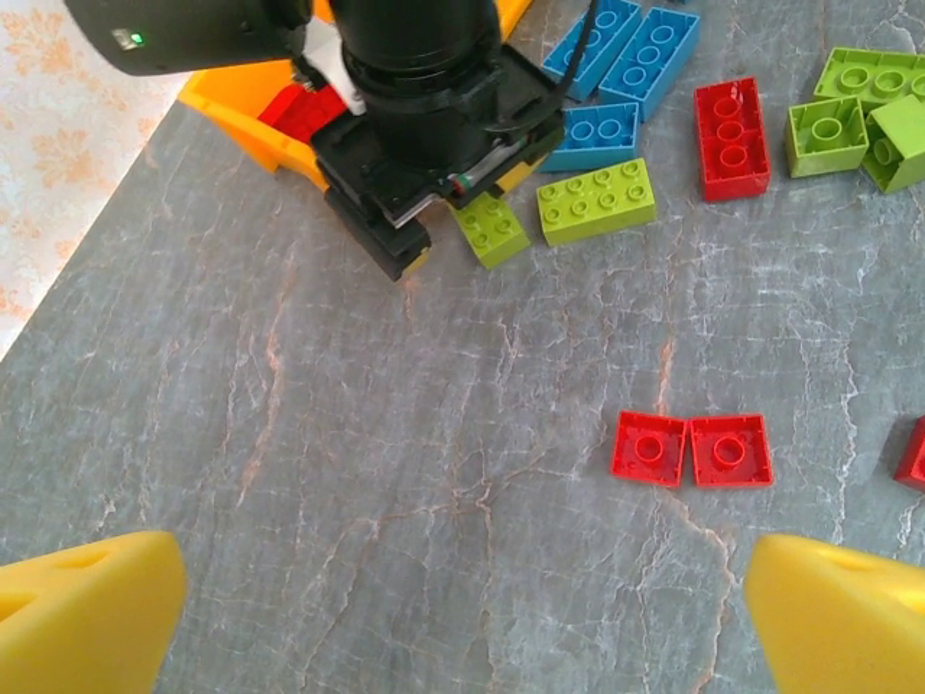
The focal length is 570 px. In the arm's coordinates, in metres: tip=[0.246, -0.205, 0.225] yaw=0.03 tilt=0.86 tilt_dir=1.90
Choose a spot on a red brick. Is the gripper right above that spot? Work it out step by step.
Red brick: pixel (700, 450)
Going straight down, the gripper lands at: (606, 559)
Offset right in the image ≈ 0.050 m
Offset up in the image ≈ 0.049 m
Image right, in the arm's axes = (cos(yaw), sin(yaw)) = (cos(0.03), sin(0.03)) = (1.000, 0.030)
Image up, in the arm's axes = (-sin(yaw), cos(yaw)) = (-0.030, 1.000)
Move = offset right × image right + offset up × image up = 0.050 × (1.000, 0.030) + 0.049 × (-0.030, 1.000) = (0.049, 0.051) m
New position = tip + move = (0.246, -0.205) + (0.049, 0.051) = (0.295, -0.154) m
Distance to move = √(0.049² + 0.051²) = 0.071 m
Lined up (within 0.02 m)? 0.071 ≥ 0.02, so no
